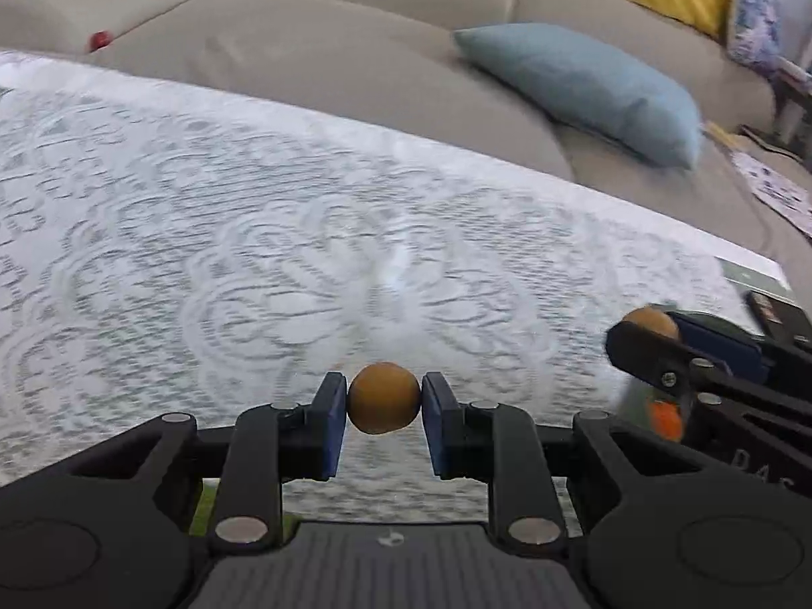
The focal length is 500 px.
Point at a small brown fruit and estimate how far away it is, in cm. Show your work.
Pixel: (384, 407)
Endpoints: (382, 433), (385, 362)
Apparent span = √((385 - 382)² + (433 - 362)²) = 71 px
Actual span ≈ 2.2 cm
Distance = focal length × actual span / apparent span = 500 × 2.2 / 71 = 15.5 cm
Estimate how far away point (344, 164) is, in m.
0.47
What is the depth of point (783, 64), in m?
1.20
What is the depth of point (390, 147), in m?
0.52
